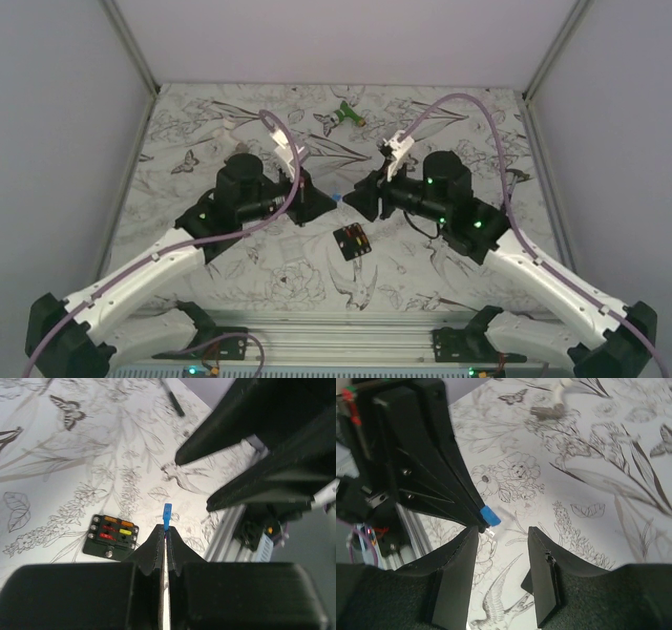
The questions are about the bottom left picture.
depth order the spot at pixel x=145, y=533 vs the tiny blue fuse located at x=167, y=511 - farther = spot at pixel x=145, y=533
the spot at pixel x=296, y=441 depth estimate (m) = 0.104
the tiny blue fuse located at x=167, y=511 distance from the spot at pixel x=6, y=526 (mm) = 292
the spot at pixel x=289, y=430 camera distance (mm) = 146
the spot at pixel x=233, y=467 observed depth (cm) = 58.1
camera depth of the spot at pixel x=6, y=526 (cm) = 30.4
